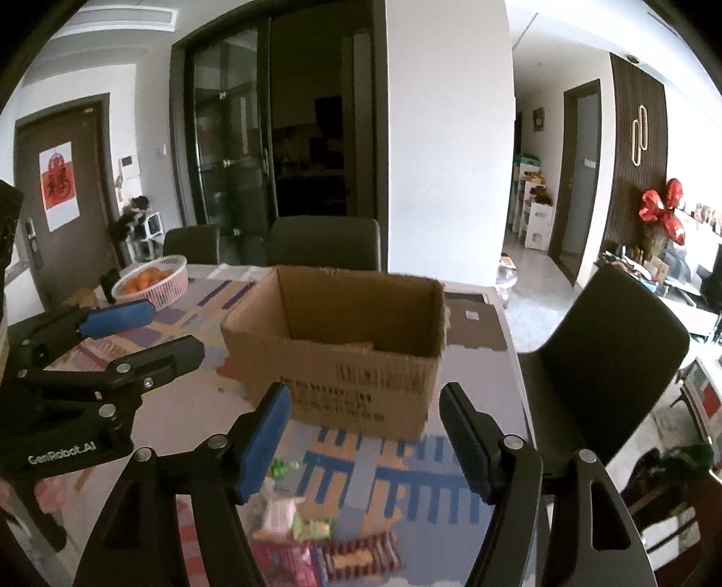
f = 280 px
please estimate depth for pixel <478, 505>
Its depth is about 233 mm.

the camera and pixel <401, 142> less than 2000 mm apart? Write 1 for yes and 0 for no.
1

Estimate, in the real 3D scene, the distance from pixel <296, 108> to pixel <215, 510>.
That's roughly 1831 mm.

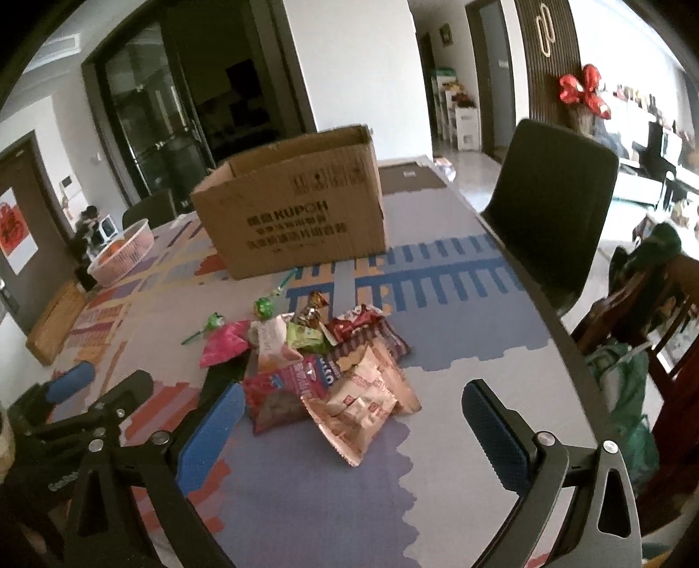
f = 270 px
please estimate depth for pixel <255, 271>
Its depth is about 367 mm.

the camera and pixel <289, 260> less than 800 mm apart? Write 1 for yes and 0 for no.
1

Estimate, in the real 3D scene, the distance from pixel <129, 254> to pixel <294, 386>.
That's roughly 675 mm.

